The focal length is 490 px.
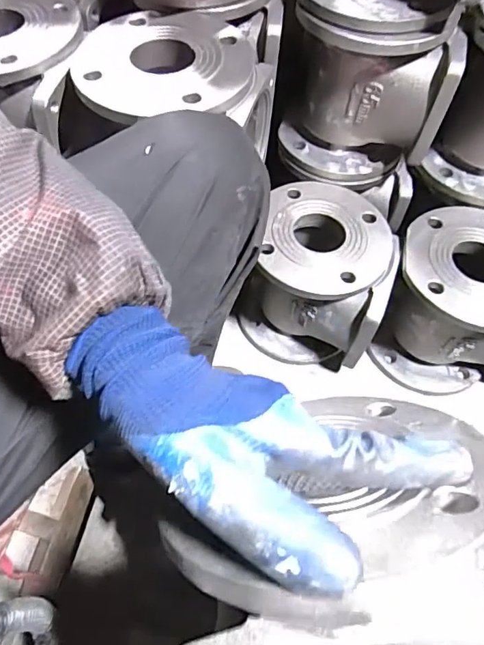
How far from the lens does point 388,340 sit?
0.723 meters

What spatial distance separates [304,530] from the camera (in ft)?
0.619

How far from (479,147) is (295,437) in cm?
54.5

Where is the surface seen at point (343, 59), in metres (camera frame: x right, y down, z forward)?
(0.113, -0.299, 0.545)

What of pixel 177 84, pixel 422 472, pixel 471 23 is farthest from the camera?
pixel 471 23

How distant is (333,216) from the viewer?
626mm

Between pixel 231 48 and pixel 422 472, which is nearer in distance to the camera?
pixel 422 472

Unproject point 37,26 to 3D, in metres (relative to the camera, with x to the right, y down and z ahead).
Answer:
(-0.219, -0.315, 0.484)

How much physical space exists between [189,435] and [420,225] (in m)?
0.520

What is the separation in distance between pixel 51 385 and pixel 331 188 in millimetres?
511

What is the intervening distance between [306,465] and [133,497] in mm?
480

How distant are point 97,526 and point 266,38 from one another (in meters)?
0.620

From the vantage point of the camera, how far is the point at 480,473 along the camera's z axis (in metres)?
0.246

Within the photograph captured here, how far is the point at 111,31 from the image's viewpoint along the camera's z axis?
1.572 feet

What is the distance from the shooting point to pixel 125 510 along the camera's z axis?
636 mm

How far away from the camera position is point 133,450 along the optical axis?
216 mm

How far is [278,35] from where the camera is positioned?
0.536m

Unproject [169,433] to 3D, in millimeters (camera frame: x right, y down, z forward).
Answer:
(-31, 45, 208)

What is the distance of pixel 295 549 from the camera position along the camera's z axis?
18.5cm

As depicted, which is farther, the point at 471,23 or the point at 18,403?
the point at 471,23

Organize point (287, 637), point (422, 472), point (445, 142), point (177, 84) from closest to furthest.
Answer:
point (287, 637) → point (422, 472) → point (177, 84) → point (445, 142)

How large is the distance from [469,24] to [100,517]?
2.328ft
